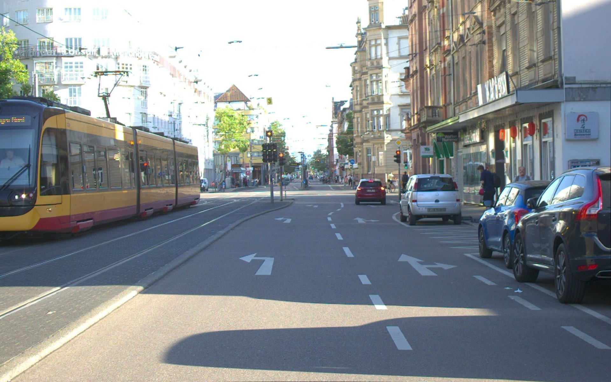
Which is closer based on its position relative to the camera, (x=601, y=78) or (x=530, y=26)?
(x=601, y=78)

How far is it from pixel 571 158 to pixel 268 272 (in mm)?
16754

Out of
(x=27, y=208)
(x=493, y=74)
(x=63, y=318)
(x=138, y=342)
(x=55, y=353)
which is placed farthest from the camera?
(x=493, y=74)

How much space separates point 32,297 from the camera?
15.1 metres

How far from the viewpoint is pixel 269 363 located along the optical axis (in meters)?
9.62

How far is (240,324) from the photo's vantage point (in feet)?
40.3

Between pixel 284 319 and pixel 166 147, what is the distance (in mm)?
31197

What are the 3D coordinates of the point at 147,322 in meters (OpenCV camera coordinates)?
(-1.78, 1.54, 12.48)

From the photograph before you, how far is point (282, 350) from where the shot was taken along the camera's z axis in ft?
34.1

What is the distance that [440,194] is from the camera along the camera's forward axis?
113 ft

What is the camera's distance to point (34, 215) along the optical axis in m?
25.2

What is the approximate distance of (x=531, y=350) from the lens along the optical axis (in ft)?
34.4

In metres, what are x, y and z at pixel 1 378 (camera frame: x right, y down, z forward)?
(-2.42, 1.53, 8.76)

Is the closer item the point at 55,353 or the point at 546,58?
the point at 55,353

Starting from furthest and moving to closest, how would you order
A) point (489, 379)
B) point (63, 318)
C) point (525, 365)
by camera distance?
1. point (63, 318)
2. point (525, 365)
3. point (489, 379)

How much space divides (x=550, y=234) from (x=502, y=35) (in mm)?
31297

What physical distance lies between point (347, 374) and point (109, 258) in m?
13.5

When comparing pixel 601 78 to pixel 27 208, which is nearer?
pixel 27 208

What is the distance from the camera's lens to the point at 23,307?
45.4 ft

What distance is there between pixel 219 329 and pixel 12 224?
14.5 metres

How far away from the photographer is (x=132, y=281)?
16.8m

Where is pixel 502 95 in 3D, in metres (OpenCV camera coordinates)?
(7.08, -3.24, 38.72)

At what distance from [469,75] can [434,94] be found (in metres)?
15.6
